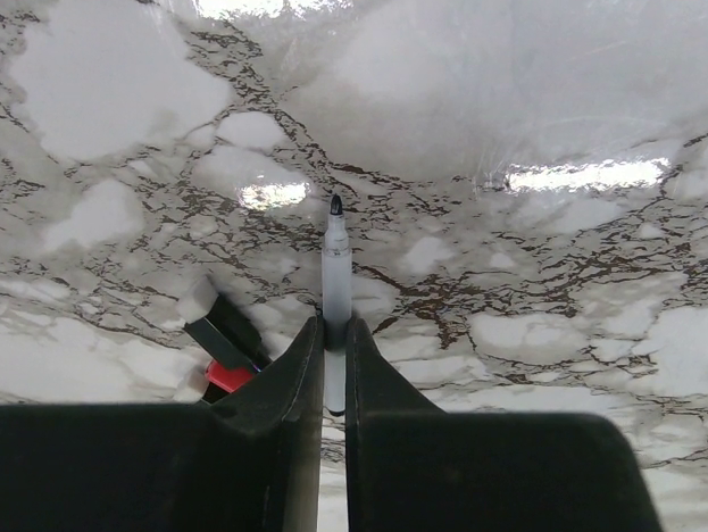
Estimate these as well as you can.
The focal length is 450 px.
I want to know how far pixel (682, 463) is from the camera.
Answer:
18.0 cm.
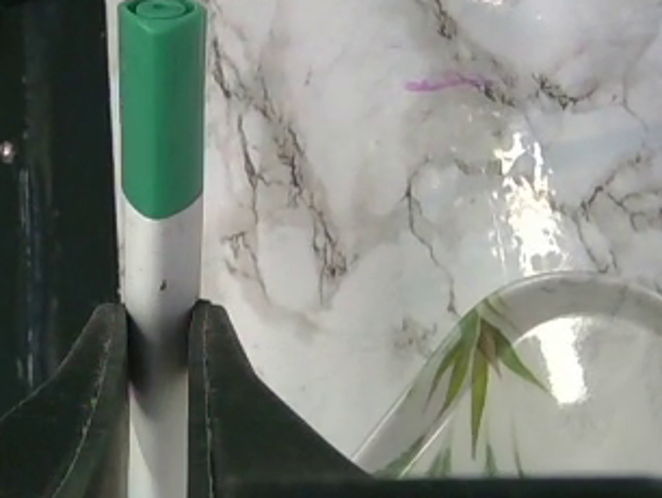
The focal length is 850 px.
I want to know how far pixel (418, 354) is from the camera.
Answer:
30.3 cm.
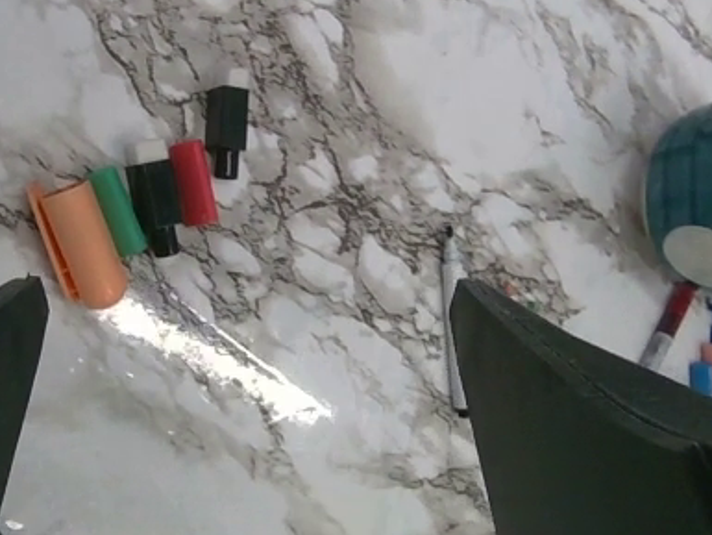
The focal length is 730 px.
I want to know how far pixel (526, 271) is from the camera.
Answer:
37.9 cm.
